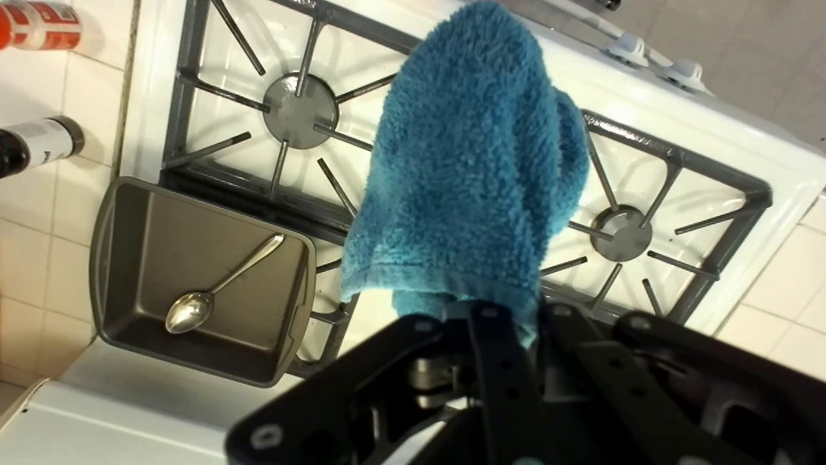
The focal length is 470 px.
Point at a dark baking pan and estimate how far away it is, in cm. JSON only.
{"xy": [170, 241], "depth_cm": 55.4}
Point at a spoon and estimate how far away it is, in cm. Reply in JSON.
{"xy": [190, 310], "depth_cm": 57.5}
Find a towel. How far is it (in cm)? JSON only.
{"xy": [477, 176], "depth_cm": 13.6}
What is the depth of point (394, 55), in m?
0.500
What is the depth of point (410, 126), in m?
0.147
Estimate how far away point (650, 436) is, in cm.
7.5
